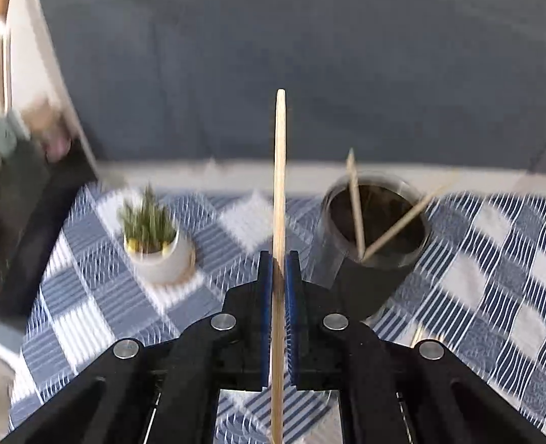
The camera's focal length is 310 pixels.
### What is the true 3D distance from the grey sofa at pixel (328, 32) to the side shelf at pixel (22, 208) in cm? Round it. Use a full sentence.
As the crow flies, the grey sofa at pixel (328, 32) to the side shelf at pixel (22, 208) is 51 cm.

### Need to know if the blue-and-white checked cloth at pixel (505, 275) is further from the camera than the small potted plant at pixel (153, 234). Reply YES or NO.
YES

### Check whether the distance from the camera to the grey sofa at pixel (328, 32) exceeds 70 cm. Reply YES or NO.
NO

### At what distance from the camera does the side shelf at pixel (22, 208) appear in cm? Round it. Use a full sentence.
The z-distance from the camera to the side shelf at pixel (22, 208) is 37 cm.

### If you measured from the camera, would point (315, 274) or point (88, 301) be closer? Use a full sentence.
From the camera's viewpoint, the closer of point (315, 274) and point (88, 301) is point (315, 274).

